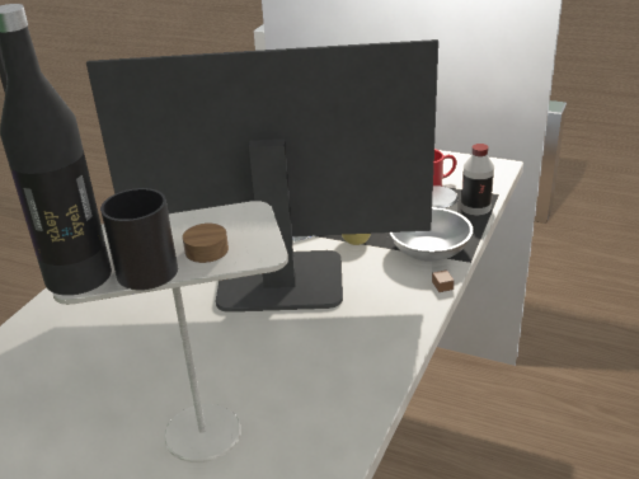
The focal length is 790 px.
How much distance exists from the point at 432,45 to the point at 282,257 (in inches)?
18.08

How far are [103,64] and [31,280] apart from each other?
5.790ft

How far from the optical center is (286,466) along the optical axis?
3.413 feet

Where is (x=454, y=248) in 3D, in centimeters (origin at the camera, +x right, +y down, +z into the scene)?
(23.4, 1.6, 138.5)

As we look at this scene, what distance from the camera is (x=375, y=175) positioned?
1285mm

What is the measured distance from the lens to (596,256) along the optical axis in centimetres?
271.4

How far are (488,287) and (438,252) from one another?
835 mm

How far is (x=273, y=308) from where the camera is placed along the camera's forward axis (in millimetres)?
1327

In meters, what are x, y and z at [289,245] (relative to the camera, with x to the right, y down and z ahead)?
(-0.051, 0.011, 1.325)

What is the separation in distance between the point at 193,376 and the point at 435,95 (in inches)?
21.87

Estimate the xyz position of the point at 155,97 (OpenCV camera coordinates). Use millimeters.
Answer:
(-252, -219, 1210)

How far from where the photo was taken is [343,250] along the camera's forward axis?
1.478 meters

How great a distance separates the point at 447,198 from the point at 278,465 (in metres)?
0.704

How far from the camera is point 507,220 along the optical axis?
203.9 cm

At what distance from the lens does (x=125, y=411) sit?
1142mm

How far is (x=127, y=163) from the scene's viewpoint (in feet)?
4.165

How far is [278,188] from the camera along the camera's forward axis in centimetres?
126.6
